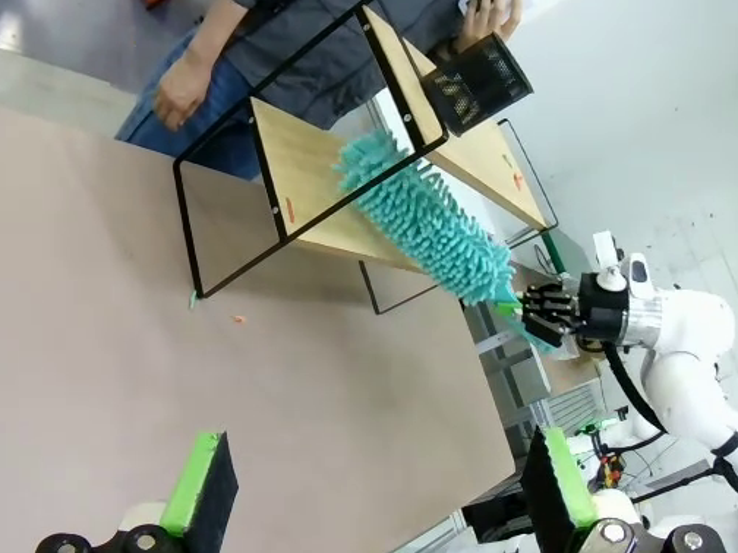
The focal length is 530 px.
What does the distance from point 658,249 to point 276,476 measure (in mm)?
3291

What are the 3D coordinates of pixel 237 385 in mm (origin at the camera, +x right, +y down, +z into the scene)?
(-159, 132, 622)

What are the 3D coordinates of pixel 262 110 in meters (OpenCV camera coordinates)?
(-0.132, -0.209, 0.635)

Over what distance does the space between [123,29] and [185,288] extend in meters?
1.751

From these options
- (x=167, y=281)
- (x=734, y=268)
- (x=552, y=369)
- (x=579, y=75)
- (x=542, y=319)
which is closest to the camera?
(x=167, y=281)

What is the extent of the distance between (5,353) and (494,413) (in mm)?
1029

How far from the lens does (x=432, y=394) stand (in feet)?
3.252

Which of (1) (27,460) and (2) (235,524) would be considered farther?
(2) (235,524)

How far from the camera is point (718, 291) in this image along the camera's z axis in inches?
114.11

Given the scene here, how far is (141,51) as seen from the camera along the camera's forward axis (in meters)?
1.872

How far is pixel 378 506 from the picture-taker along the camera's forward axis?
722 mm

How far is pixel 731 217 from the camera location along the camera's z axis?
9.507 ft

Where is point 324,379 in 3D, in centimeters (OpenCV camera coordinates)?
(-6.4, 14.9, 75.6)

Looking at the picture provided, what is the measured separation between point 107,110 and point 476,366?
1449 millimetres

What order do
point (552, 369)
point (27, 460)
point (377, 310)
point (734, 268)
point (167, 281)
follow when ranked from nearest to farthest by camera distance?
point (27, 460)
point (167, 281)
point (377, 310)
point (552, 369)
point (734, 268)

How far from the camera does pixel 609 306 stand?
661 millimetres

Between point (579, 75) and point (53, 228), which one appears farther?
point (579, 75)

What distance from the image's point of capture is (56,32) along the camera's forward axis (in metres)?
1.519

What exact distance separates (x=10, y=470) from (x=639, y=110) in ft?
11.449

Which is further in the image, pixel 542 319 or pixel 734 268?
pixel 734 268

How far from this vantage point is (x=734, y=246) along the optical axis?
286.9 cm

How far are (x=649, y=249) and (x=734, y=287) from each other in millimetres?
643

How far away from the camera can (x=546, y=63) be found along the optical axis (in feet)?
7.705
